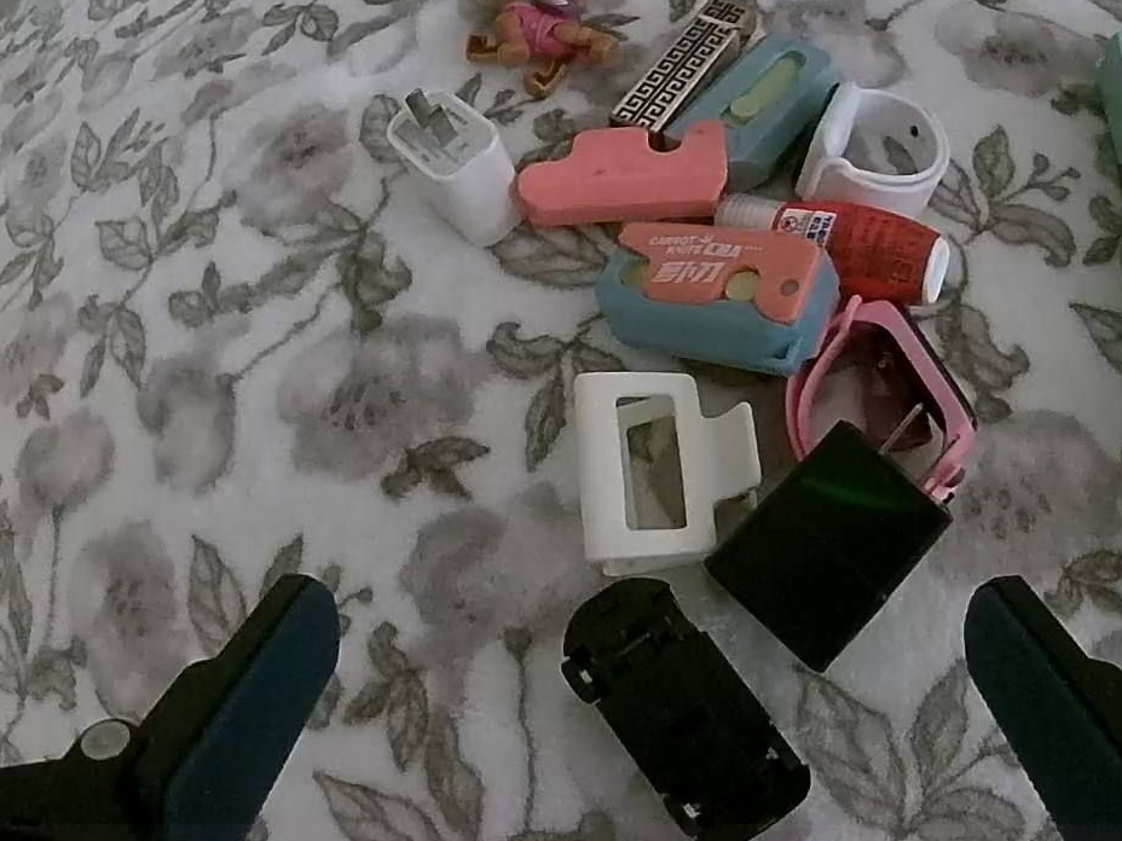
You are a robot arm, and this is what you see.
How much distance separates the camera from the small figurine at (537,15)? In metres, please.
0.270

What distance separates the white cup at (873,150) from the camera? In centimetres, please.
25.5

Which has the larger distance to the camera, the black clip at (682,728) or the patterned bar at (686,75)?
patterned bar

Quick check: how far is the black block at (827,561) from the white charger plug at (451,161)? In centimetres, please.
16.1

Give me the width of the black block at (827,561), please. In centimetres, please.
5.3

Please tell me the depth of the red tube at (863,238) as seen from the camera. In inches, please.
8.5

